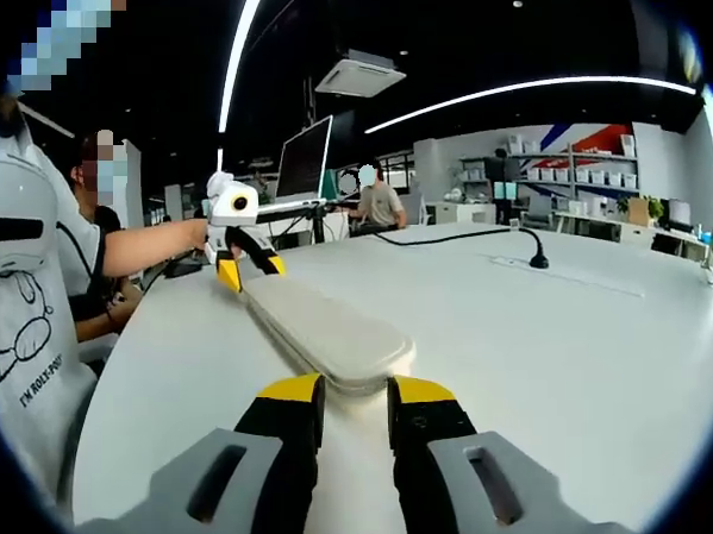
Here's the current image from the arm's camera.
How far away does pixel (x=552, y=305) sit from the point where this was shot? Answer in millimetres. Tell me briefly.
Relative to the camera, pixel (x=552, y=305) sits at a depth of 222 millimeters.
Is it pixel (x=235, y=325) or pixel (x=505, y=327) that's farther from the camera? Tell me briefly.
Between pixel (x=235, y=325) and pixel (x=505, y=327), the more distant from the lens is pixel (x=235, y=325).
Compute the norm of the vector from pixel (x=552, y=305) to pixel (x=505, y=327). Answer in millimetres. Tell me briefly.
Taking depth into account, pixel (x=552, y=305) and pixel (x=505, y=327) are 92 millimeters apart.
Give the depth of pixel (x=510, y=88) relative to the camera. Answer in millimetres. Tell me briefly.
The camera sees pixel (x=510, y=88) at a depth of 2427 millimeters.
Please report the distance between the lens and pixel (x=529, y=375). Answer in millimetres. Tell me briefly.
Pixel (x=529, y=375) lies at roughly 132 millimeters from the camera.
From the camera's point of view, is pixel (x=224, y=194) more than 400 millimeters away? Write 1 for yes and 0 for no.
0
